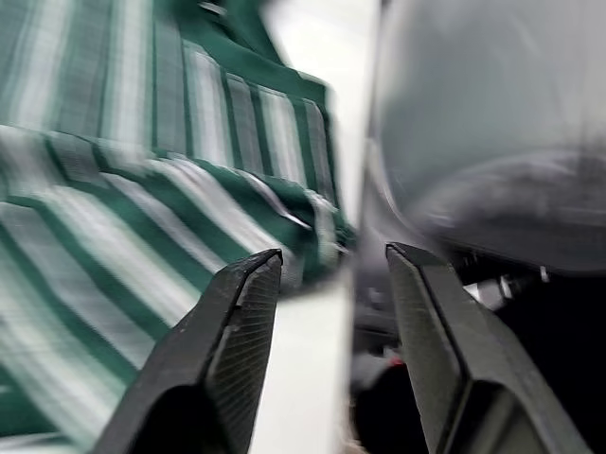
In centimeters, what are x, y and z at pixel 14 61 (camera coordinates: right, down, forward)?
(-19.3, -11.7, 17.8)

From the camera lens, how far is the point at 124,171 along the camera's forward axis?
17.5cm

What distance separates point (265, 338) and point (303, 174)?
0.504ft

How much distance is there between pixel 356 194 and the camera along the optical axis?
0.744 feet

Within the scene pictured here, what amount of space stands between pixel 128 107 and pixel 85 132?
3.3 cm

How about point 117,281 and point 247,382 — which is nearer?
point 247,382

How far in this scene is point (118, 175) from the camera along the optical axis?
0.568ft

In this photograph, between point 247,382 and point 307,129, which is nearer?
point 247,382

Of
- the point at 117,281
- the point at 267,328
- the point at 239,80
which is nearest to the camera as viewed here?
the point at 267,328

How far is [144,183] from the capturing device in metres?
0.173

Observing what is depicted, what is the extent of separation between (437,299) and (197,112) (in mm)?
214

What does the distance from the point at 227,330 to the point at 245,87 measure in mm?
227

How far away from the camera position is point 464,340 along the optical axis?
5.7 centimetres

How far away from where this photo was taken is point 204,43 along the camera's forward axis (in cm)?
23.2

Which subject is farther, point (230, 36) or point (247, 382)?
point (230, 36)

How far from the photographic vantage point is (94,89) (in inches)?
7.56

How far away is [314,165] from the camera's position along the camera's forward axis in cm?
22.2

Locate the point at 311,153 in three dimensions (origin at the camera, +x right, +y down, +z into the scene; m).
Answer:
(-0.001, -0.070, 0.225)

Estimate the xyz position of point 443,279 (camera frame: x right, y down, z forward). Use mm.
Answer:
(32, 9, 70)

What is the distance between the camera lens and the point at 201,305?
0.067m

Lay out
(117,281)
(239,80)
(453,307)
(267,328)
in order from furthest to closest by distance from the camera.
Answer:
1. (239,80)
2. (117,281)
3. (267,328)
4. (453,307)

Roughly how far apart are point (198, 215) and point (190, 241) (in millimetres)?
17
